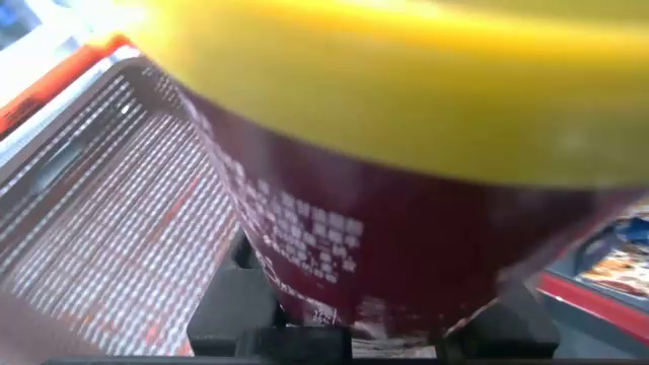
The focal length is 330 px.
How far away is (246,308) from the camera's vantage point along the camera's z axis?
0.07m
